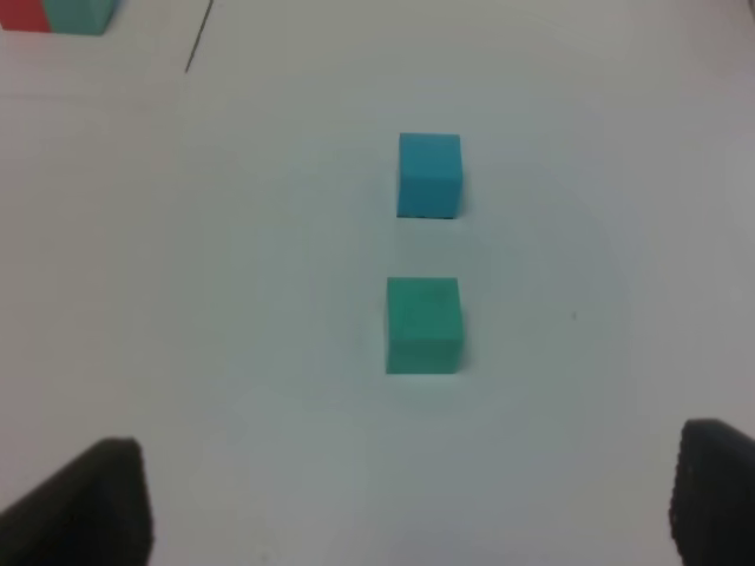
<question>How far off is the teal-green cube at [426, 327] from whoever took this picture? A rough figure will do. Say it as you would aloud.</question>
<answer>fourteen inches</answer>
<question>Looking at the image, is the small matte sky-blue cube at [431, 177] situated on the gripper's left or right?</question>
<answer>right</answer>
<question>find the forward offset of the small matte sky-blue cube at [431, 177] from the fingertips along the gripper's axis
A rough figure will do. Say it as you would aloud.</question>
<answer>thirteen inches</answer>
